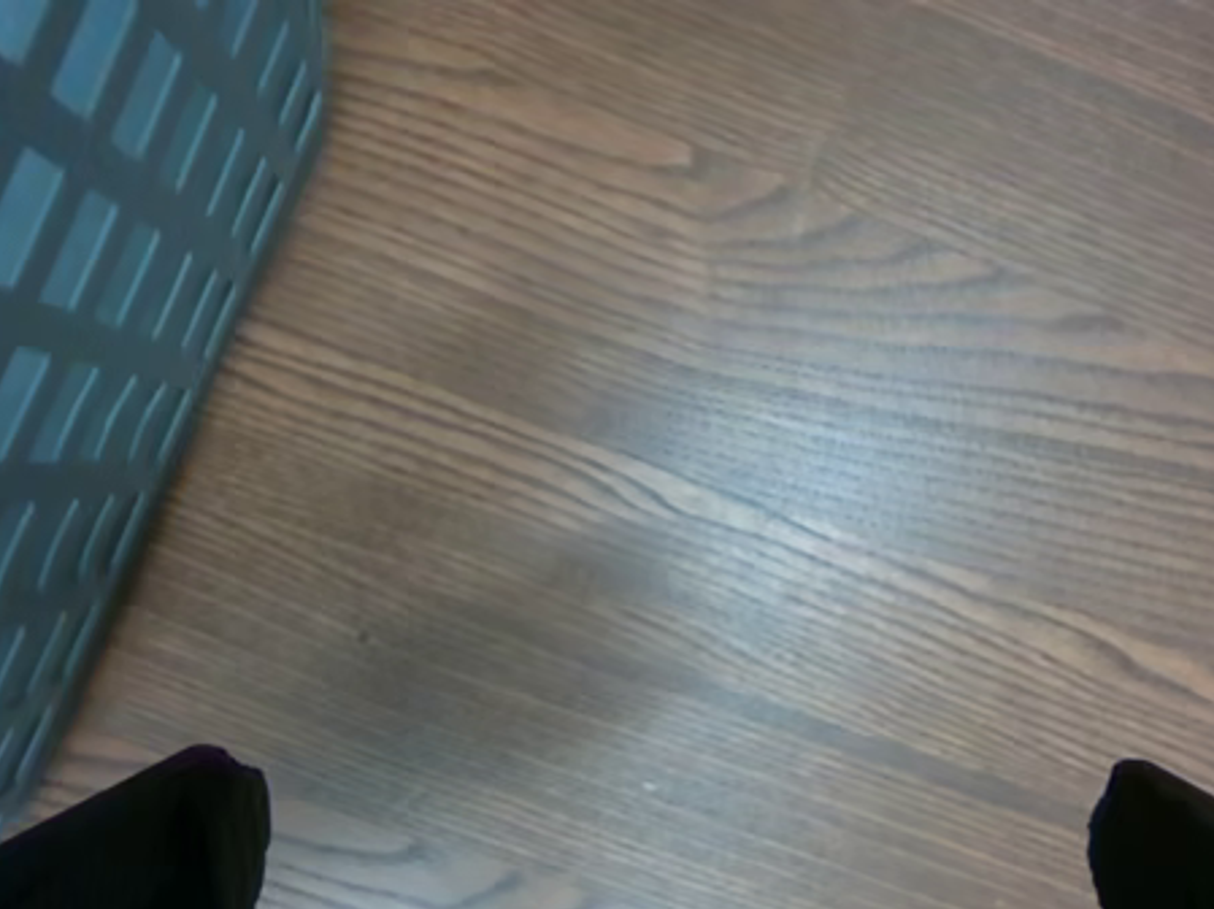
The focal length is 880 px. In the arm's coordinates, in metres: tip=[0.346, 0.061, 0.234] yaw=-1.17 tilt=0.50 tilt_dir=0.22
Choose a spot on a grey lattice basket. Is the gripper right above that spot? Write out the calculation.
Grey lattice basket: pixel (63, 144)
Spot straight below the gripper: (604, 598)
Error right in the image ~ -0.110 m
Error up in the image ~ 0.101 m
Image right, in the arm's axes = (cos(yaw), sin(yaw)) = (cos(-1.17), sin(-1.17)) = (0.390, -0.921)
Image up, in the arm's axes = (-sin(yaw), cos(yaw)) = (0.921, 0.390)
Move = error right * image right + error up * image up = -0.110 * (0.390, -0.921) + 0.101 * (0.921, 0.390) = (0.050, 0.141) m
Goal = tip + move = (0.346, 0.061) + (0.050, 0.141) = (0.396, 0.202) m
Length of the move = sqrt(0.050**2 + 0.141**2) = 0.150 m
Lined up (within 0.02 m)? 0.150 >= 0.02, so no
